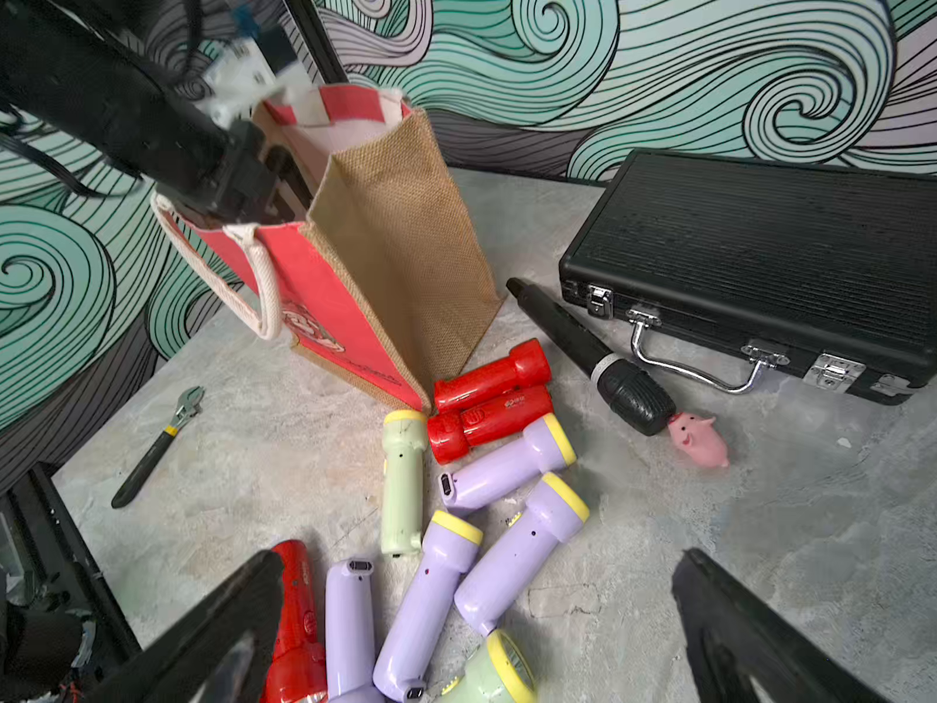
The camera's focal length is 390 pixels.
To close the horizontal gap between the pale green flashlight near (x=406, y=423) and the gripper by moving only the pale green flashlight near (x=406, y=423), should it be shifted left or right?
Right.
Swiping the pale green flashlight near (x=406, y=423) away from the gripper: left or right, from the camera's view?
Left.
